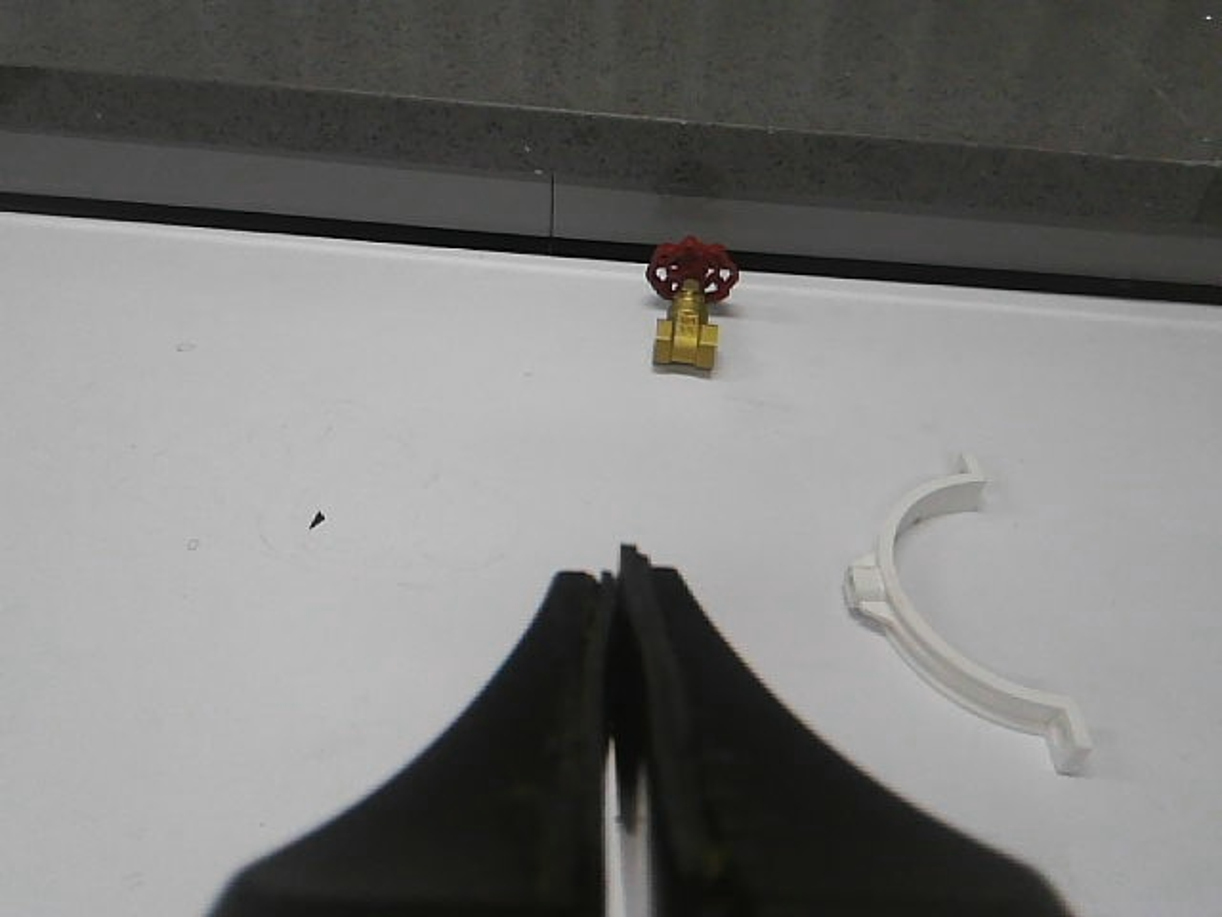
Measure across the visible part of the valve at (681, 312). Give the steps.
True span ≈ 7.1 cm
Edges: (667, 363), (701, 243)
Apparent span = √((701 − 667)² + (363 − 243)²) = 125 px
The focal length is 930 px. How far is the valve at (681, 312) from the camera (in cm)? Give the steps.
Depth = focal length × true span ÷ apparent span = 930 × 7.1 ÷ 125 = 52.8 cm
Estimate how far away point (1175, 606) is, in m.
0.411
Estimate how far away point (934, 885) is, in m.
0.059
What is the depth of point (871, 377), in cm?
51.7
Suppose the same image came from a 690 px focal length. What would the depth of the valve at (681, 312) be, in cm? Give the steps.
Depth = focal length × true span ÷ apparent span = 690 × 7.1 ÷ 125 = 39.2 cm
